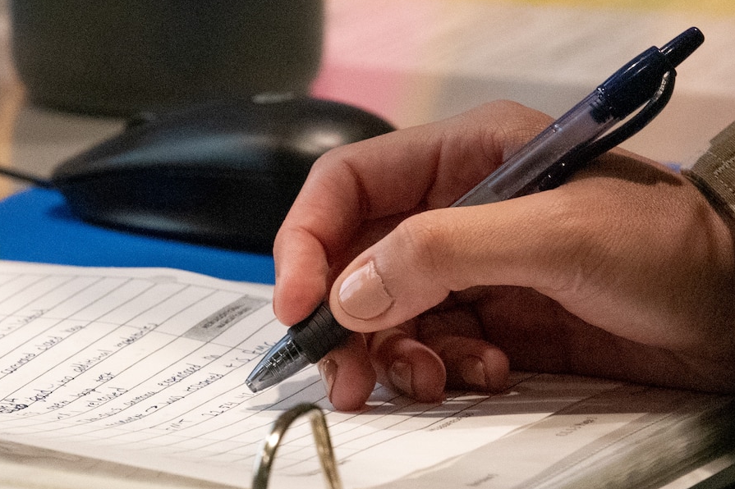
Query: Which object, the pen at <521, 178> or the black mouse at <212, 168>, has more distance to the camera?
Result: black mouse
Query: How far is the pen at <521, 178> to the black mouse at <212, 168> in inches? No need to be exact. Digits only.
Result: 6
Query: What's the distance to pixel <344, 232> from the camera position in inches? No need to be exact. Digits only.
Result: 29
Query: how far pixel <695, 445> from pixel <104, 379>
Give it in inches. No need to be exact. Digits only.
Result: 6
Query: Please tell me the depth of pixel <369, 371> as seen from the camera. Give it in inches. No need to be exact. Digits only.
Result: 27
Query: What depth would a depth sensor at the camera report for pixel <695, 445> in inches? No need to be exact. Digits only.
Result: 26
